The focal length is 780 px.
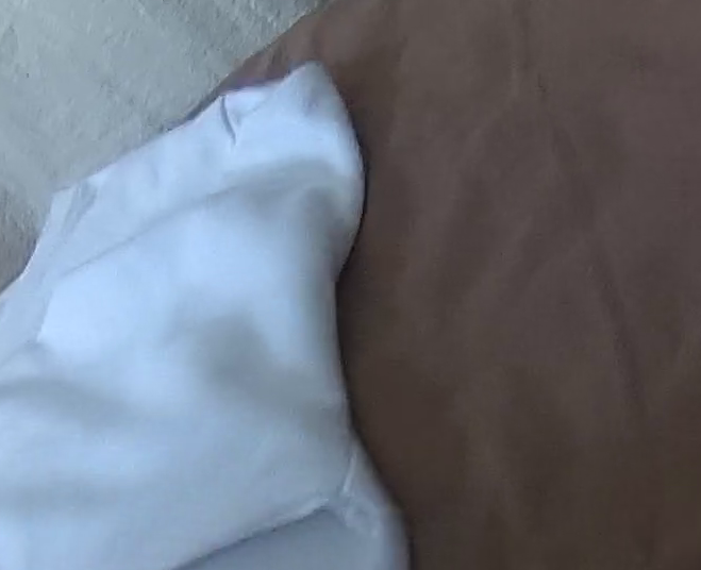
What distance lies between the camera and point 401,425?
6.99 inches

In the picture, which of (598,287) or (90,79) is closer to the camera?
(598,287)

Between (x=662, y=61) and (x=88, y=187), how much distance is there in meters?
0.277

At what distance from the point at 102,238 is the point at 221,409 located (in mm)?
163

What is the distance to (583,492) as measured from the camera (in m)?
0.137

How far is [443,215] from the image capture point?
21.3cm

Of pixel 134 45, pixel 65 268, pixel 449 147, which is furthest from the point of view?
pixel 134 45

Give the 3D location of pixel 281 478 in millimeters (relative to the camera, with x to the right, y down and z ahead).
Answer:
(-15, 43, 173)

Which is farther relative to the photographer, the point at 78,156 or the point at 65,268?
the point at 78,156

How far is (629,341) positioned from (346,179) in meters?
0.118

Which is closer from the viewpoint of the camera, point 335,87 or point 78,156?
point 335,87

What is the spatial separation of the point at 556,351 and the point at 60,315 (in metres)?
0.214

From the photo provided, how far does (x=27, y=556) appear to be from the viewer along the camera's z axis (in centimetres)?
22.6

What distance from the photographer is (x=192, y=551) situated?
0.586 ft

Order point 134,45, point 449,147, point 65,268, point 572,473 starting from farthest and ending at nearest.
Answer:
point 134,45 → point 65,268 → point 449,147 → point 572,473

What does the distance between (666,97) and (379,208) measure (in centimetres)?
9.0

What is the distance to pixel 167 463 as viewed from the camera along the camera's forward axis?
0.669ft

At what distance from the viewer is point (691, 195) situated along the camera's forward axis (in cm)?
16.2

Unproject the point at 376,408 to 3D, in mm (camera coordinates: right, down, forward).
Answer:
(6, 29, 186)

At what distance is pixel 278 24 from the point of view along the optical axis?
54.2 cm

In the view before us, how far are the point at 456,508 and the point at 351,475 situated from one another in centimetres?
2.6

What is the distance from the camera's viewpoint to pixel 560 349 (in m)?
0.161

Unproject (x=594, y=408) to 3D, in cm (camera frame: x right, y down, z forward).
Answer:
(4.7, 2.2, 14.7)
